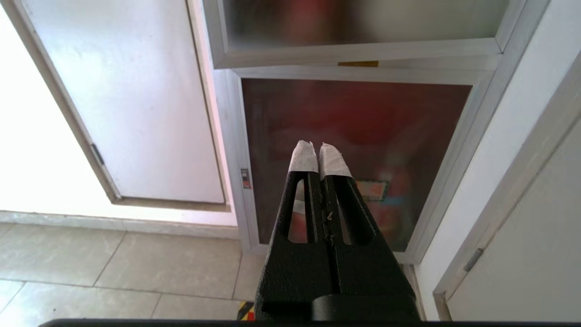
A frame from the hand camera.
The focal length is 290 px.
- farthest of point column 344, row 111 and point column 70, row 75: point column 70, row 75
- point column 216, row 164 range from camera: 118.9 cm
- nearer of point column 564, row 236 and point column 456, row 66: point column 564, row 236
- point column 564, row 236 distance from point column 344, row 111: 49.2 cm
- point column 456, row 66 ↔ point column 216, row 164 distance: 88.7 cm
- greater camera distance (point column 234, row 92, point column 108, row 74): point column 108, row 74
